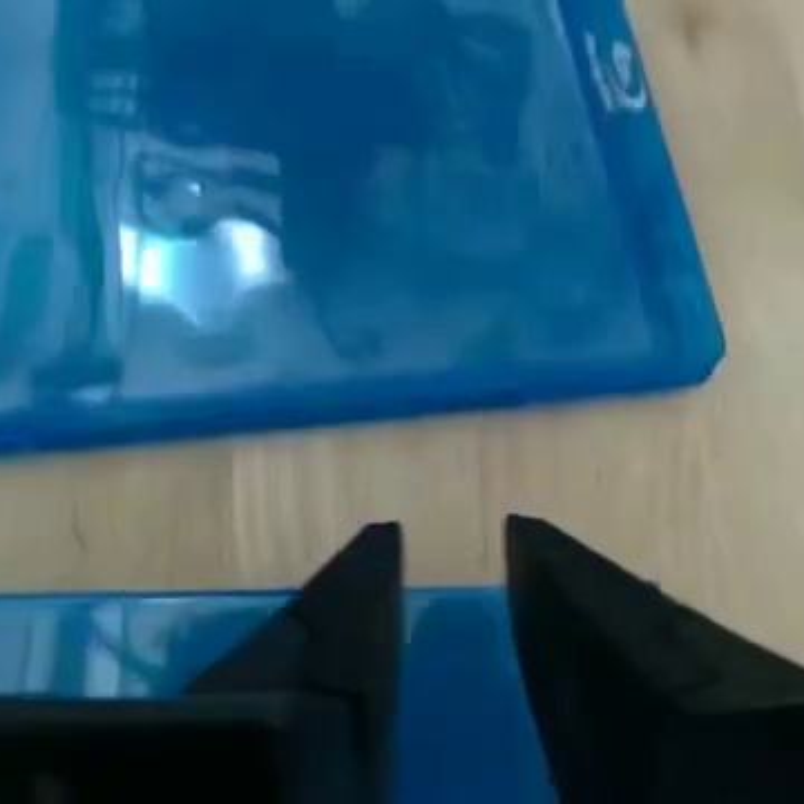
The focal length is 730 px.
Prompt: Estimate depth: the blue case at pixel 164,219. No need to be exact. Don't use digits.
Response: Thirteen centimetres

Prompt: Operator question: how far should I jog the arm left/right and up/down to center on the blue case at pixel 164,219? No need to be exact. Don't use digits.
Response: Left five centimetres and up four centimetres

